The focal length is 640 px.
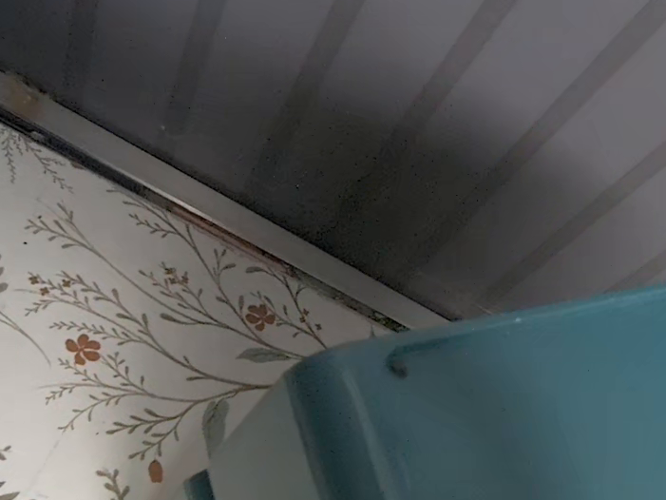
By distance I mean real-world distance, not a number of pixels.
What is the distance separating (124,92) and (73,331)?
13.6 centimetres

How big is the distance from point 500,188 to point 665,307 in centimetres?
20.3

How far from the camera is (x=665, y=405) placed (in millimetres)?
144

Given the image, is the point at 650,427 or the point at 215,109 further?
the point at 215,109

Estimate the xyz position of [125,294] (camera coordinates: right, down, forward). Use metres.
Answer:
(-0.104, 0.023, 0.343)

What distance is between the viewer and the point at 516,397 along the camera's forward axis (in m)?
0.124

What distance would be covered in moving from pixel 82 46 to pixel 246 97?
0.295ft

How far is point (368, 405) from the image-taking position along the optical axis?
0.109 meters

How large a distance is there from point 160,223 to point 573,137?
0.744 feet

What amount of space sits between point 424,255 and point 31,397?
9.19 inches

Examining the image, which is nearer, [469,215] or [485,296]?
[469,215]

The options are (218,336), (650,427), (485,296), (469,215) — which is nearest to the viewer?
(650,427)

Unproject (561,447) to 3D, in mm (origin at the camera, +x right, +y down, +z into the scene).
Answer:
(47, 38, 123)

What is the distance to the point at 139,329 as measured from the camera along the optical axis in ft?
1.106

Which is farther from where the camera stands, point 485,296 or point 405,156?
point 485,296

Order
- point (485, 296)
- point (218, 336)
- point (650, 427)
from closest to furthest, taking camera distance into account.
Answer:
point (650, 427) < point (218, 336) < point (485, 296)

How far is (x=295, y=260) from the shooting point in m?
0.407

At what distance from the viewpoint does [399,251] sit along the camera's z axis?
417 mm

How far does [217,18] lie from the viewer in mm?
336

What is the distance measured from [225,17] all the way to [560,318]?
0.249m

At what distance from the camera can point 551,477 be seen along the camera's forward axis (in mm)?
118

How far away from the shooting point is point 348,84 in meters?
0.341

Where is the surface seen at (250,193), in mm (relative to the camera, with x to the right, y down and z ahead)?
(-49, -31, 418)
